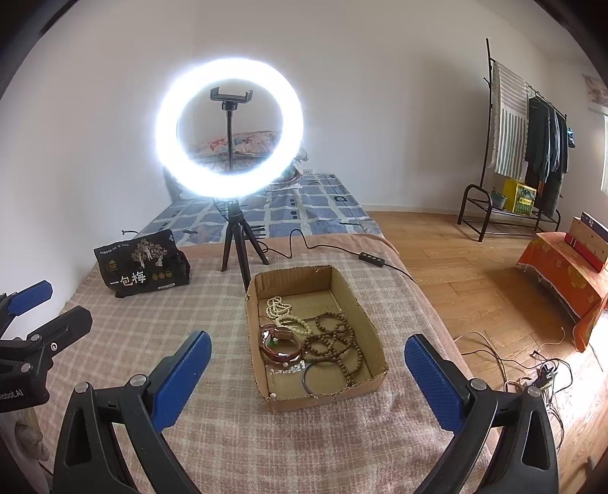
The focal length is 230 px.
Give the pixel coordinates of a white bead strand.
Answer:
(279, 306)

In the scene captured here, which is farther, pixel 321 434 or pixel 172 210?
pixel 172 210

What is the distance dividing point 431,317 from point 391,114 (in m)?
1.62

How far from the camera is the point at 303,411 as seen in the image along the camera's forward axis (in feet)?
0.91

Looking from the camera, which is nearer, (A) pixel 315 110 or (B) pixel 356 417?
(B) pixel 356 417

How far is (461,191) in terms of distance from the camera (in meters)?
1.73

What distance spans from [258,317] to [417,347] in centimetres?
35.9

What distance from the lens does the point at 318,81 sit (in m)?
1.27

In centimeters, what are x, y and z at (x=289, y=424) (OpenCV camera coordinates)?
(-2.1, 21.3, 25.8)

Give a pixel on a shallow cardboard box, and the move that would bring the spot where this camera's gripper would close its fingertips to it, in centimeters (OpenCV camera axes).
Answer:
(370, 330), offset (9.5, 6.2, 20.0)

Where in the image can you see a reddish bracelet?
[279,351]

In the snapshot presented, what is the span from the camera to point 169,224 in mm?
891

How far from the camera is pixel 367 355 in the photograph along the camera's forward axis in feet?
1.09

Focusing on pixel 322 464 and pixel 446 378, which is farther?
pixel 322 464

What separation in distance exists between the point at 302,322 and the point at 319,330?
0.03 meters

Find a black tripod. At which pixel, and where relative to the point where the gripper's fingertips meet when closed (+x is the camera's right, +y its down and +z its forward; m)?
[241,248], offset (-0.134, -0.069, 0.340)

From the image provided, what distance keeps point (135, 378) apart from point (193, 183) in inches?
15.59

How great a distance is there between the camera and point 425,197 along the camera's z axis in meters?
1.78

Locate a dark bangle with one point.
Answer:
[323,376]

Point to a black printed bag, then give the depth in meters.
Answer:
(142,268), 0.457 meters

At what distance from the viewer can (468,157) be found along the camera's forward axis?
154.8 cm

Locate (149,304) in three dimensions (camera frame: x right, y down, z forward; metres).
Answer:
(-0.361, 0.093, 0.447)

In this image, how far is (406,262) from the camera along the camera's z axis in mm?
1189
